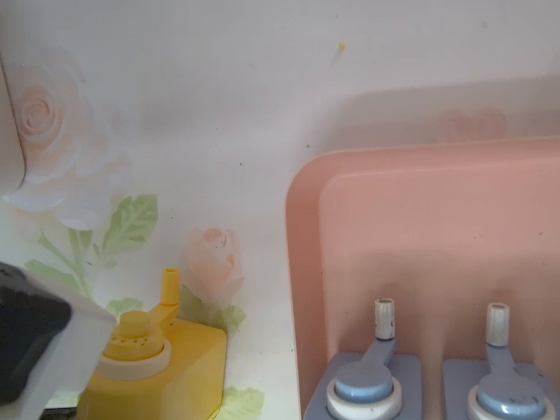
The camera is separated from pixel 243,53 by 9.5 inches.
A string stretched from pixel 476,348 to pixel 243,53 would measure 8.4 inches.
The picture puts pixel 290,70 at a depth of 9.1 inches.
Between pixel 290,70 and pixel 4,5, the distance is 7.9 inches.
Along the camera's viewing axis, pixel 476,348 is 7.9 inches out.
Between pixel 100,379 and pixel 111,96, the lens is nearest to pixel 100,379.
